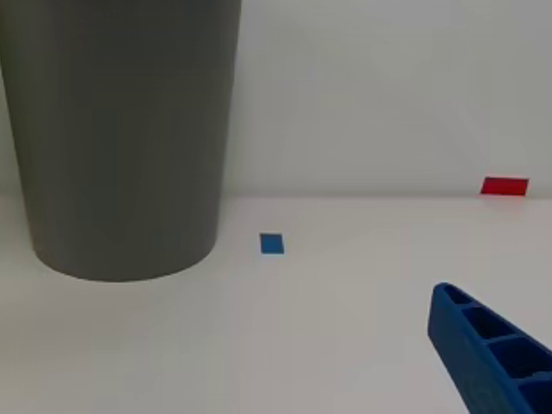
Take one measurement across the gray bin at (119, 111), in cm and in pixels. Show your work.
Physical size ≈ 16.6 cm
Edge pixels: (11, 121), (228, 121)
Apparent size = 228 - 11 = 217 px
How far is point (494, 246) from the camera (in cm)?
58.9
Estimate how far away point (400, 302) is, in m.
0.500
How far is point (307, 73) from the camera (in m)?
0.666
